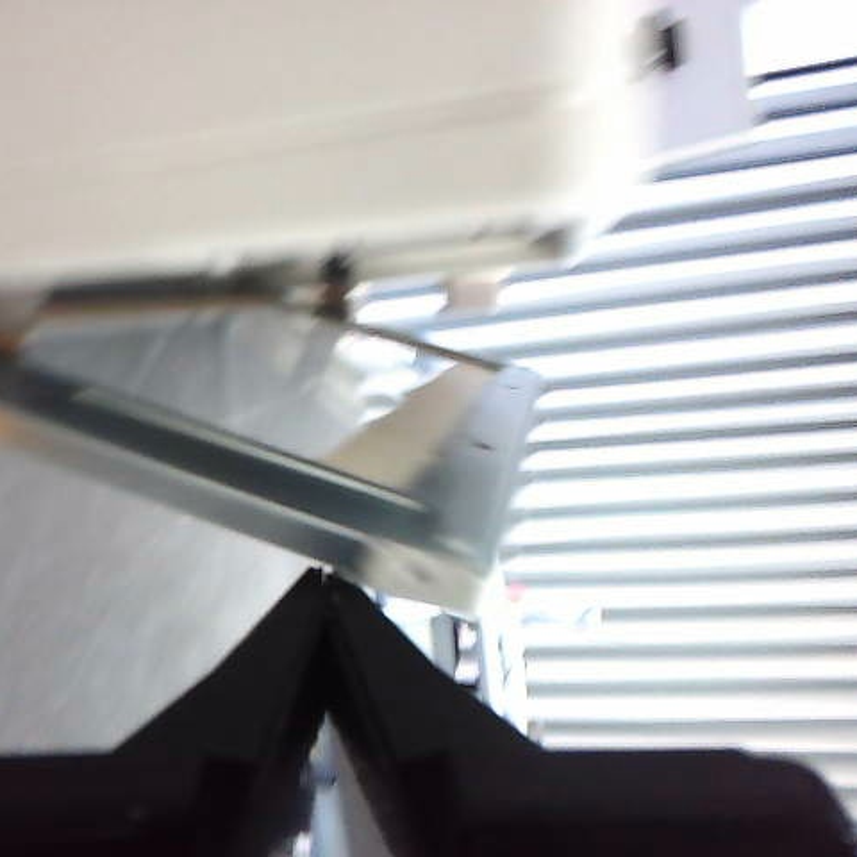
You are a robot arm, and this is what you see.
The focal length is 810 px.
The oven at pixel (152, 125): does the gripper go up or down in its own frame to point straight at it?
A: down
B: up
B: up
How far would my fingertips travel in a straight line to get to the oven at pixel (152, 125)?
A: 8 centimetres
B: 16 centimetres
A: 8 centimetres
